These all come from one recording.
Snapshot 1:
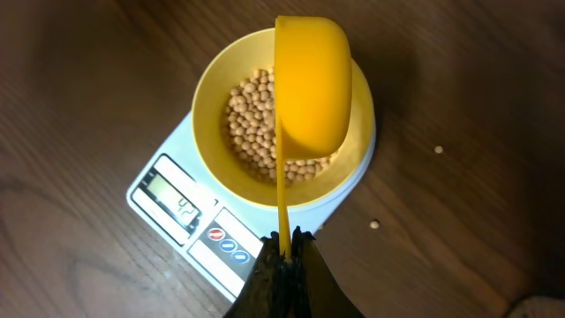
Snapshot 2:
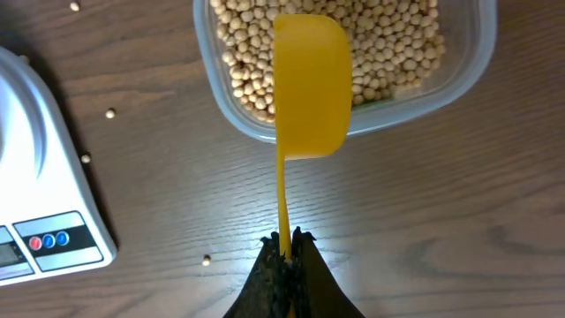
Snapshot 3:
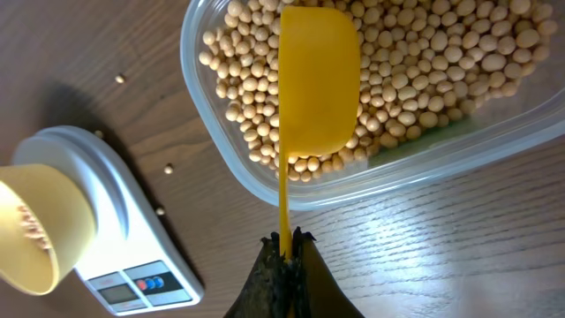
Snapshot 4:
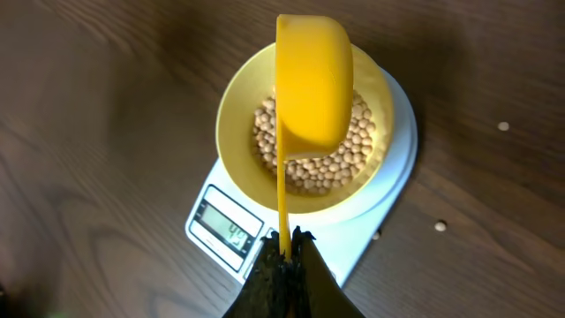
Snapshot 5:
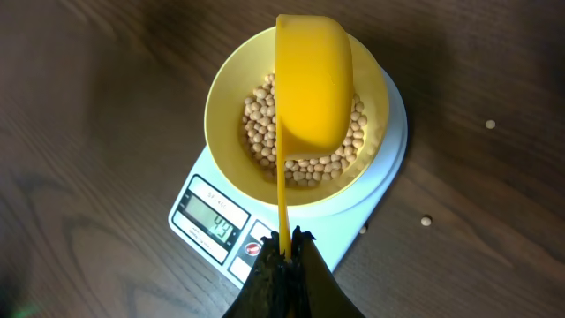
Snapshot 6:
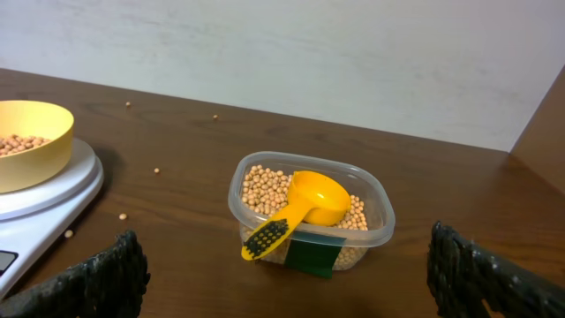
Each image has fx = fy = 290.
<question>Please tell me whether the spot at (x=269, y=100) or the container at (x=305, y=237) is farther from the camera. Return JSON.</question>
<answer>{"result": "spot at (x=269, y=100)"}</answer>
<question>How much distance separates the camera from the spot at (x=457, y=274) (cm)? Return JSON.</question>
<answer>{"result_cm": 8.1}</answer>
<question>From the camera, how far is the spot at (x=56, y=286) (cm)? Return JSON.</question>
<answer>{"result_cm": 6.5}</answer>
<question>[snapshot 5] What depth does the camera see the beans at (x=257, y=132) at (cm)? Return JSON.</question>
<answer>{"result_cm": 21.3}</answer>
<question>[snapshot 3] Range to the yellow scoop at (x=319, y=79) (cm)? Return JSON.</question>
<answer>{"result_cm": 10.4}</answer>
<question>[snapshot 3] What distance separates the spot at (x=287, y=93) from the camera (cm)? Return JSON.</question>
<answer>{"result_cm": 10.2}</answer>
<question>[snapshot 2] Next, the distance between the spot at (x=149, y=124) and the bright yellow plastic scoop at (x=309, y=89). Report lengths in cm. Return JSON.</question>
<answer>{"result_cm": 19.1}</answer>
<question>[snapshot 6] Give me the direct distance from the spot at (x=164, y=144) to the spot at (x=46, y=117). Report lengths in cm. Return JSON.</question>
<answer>{"result_cm": 15.2}</answer>
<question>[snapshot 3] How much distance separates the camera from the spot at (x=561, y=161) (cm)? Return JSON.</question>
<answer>{"result_cm": 15.7}</answer>
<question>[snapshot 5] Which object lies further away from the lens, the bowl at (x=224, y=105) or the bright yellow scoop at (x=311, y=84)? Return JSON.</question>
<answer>{"result": "bowl"}</answer>
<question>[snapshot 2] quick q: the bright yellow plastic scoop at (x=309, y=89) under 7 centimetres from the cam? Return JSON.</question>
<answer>{"result": false}</answer>
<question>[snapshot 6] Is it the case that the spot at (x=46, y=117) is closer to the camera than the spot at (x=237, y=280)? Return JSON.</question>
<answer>{"result": false}</answer>
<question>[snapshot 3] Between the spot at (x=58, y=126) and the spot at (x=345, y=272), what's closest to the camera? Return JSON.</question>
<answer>{"result": "spot at (x=345, y=272)"}</answer>
